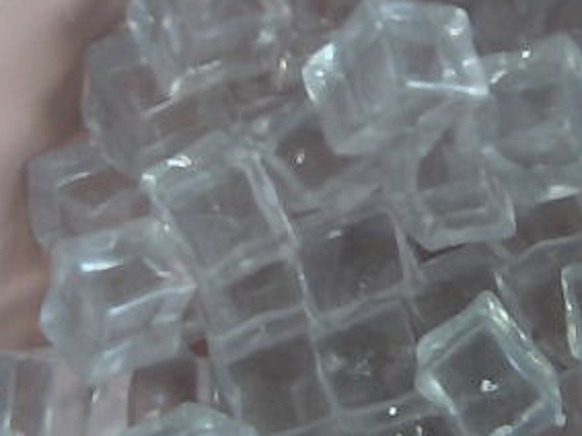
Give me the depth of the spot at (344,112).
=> Approximately 17.4cm.
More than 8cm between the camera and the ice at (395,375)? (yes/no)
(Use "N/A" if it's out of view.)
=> Yes.
